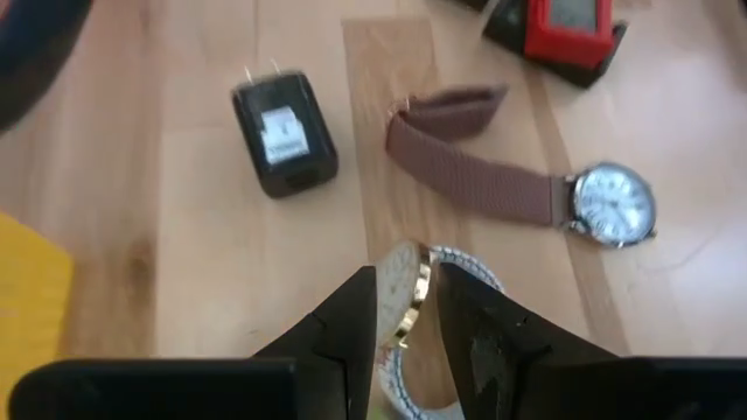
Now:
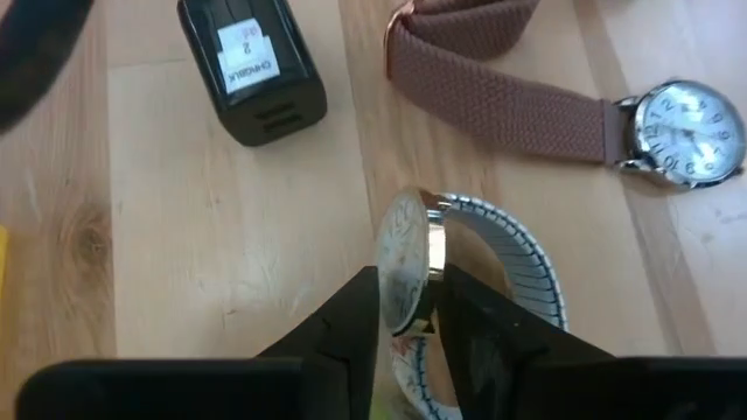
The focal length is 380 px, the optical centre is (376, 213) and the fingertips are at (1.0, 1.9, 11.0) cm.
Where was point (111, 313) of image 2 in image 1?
[152, 331]
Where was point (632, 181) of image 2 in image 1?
[573, 239]
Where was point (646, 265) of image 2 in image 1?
[584, 306]
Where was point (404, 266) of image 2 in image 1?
[395, 295]
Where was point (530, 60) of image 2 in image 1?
[496, 141]
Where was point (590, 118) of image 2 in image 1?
[540, 189]
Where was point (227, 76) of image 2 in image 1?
[268, 149]
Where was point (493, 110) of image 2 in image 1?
[465, 181]
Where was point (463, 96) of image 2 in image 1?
[444, 170]
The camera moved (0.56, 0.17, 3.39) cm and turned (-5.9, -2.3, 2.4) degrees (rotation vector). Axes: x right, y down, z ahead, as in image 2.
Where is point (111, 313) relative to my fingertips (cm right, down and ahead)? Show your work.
Same point in image 1: (152, 331)
Lens distortion: small
Corrected for the turn = (152, 331) rotated by (5.9, 2.3, -2.4) degrees = (182, 296)
Parallax in x = 182 - 111 = 71 px
Pixels from centre = 182 - 376 = -194 px
Depth = (focal length * move right - pixels from centre * move ahead) / parallax = (380 * 0.56 - (-194) * 3.39) / 71 = (212.8 - (-657.66)) / 71 = 870.46 / 71 = 12.3 cm
Right of the camera = (x - centre x) * depth / focal length = (111 - 376) * 12.3 / 380 = -8.6 cm
Down from the camera = (y - centre y) * depth / focal length = (313 - 213) * 12.3 / 380 = 3.2 cm
Offset = (right, down, depth) - fingertips = (-8.6, 3.2, 12.3) - (1.0, 1.9, 11.0) = (-9.6, 1.3, 1.3) cm
Would the fingertips close on that exact spot? no
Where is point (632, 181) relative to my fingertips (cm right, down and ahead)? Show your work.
Same point in image 1: (573, 239)
Lens distortion: small
Corrected for the turn = (573, 239) rotated by (5.9, 2.3, -2.4) degrees = (593, 191)
Parallax in x = 593 - 632 = -39 px
Pixels from centre = 593 - 376 = 217 px
Depth = (focal length * move right - pixels from centre * move ahead) / parallax = (380 * 0.56 - 217 * 3.39) / (-39) = (212.8 - 735.63) / (-39) = -522.83 / (-39) = 13.4 cm
Right of the camera ~ 9.2 cm
Down from the camera ~ -1.1 cm
Offset = (right, down, depth) - fingertips = (9.2, -1.1, 13.4) - (1.0, 1.9, 11.0) = (8.2, -3.0, 2.4) cm
Would the fingertips close on that exact spot? no
